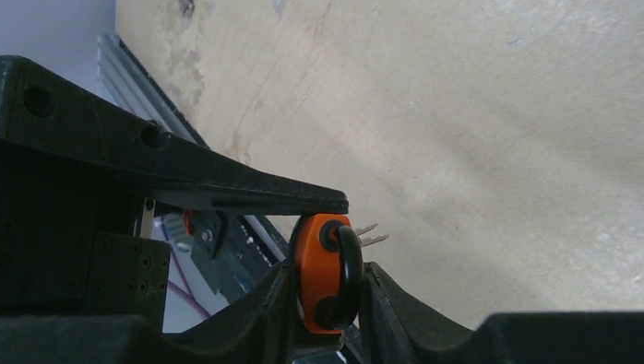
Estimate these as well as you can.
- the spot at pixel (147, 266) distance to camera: 16.6 cm.
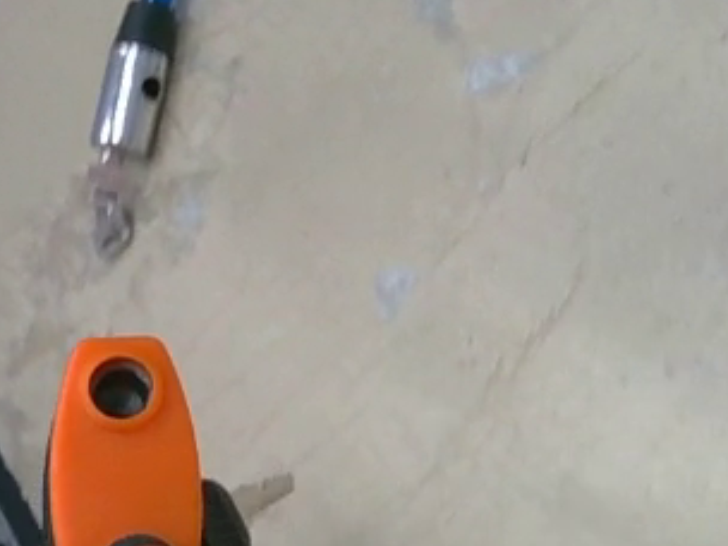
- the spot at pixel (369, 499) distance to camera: 31.9 cm.
